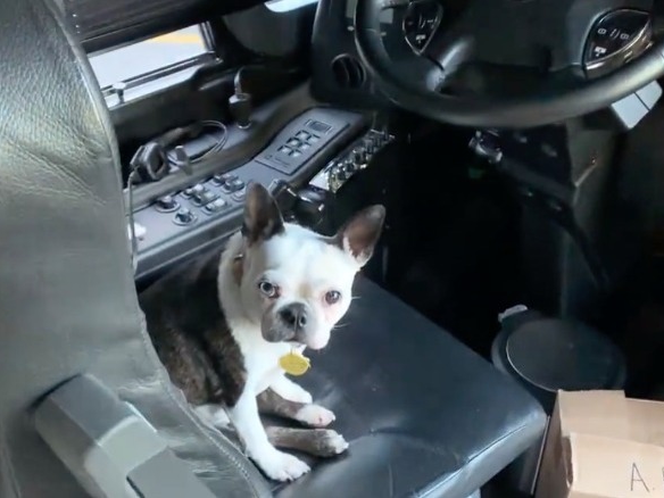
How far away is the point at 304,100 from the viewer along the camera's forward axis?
1.61 metres

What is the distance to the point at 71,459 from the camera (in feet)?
2.10

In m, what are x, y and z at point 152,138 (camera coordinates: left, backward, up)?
(0.29, -1.52, 0.18)

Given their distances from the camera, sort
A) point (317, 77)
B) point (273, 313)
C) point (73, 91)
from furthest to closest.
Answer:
point (317, 77), point (273, 313), point (73, 91)

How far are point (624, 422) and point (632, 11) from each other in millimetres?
570

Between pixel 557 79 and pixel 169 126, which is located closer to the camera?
pixel 557 79

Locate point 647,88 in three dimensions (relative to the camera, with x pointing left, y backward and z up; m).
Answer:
(-0.43, -1.26, 0.22)

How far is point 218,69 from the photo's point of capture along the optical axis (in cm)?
161

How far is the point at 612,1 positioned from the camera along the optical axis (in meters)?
1.15

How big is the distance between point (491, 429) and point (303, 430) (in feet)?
0.77

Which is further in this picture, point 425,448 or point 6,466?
point 425,448

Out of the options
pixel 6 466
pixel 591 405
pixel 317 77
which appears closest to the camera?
pixel 6 466

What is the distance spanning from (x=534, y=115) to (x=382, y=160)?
564mm

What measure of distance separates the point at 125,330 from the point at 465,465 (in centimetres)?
58

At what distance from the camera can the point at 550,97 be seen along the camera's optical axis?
3.51ft

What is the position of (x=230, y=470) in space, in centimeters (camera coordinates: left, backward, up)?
(8, -76, -18)

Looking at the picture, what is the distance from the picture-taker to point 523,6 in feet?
3.95

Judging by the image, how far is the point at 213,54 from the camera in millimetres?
1641

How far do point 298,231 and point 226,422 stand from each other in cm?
26

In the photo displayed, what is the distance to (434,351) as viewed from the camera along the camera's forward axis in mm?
1255

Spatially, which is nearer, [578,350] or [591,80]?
[591,80]

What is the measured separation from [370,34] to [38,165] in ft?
2.36

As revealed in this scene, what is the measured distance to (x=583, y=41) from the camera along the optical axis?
3.75 feet
